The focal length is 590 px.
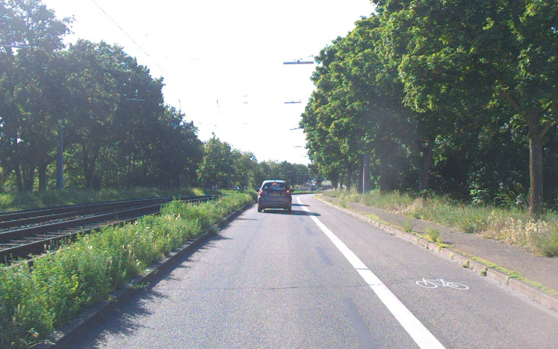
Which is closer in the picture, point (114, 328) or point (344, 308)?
point (114, 328)

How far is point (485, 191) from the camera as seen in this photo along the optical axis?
112 ft

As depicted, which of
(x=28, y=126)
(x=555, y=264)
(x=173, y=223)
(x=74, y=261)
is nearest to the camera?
(x=74, y=261)

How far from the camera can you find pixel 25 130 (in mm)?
40664

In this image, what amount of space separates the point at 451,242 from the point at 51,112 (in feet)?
111

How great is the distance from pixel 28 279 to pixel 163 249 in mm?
5272

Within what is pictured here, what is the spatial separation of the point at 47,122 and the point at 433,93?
31547 mm

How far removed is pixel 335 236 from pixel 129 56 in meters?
57.5

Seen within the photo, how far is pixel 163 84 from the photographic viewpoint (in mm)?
69007

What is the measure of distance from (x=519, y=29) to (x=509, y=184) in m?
17.1

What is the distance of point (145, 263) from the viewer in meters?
9.32

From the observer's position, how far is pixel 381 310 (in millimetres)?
7064

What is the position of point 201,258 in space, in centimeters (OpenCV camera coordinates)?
(-149, 154, 1139)

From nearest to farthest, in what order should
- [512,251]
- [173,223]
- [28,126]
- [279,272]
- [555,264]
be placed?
[279,272] < [555,264] < [512,251] < [173,223] < [28,126]

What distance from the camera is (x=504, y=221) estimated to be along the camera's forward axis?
15.9 m

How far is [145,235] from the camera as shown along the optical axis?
33.7ft

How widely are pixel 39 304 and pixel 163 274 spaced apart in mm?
4022

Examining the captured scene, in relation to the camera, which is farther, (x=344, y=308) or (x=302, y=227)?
(x=302, y=227)

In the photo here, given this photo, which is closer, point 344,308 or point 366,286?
point 344,308

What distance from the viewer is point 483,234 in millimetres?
15712

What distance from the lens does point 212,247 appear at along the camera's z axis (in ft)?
43.6

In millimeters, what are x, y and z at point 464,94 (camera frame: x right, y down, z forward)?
(4561, -1871, 14465)

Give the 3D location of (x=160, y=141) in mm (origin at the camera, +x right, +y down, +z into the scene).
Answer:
(-13799, -3634, 69318)
